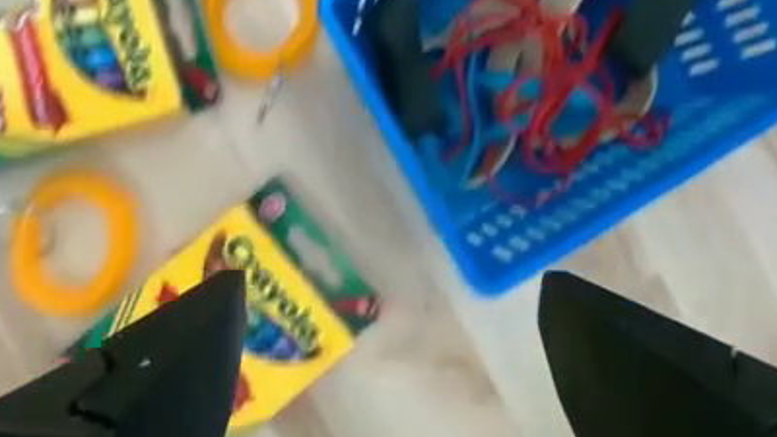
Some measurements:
To move the blue bin @ 746,67 toward the middle of the image, do I slide it left or right?
(A) left
(B) right
Answer: A
Counting pixel columns from the left edge, does the blue bin @ 746,67 come before the middle column?
(A) yes
(B) no
Answer: B
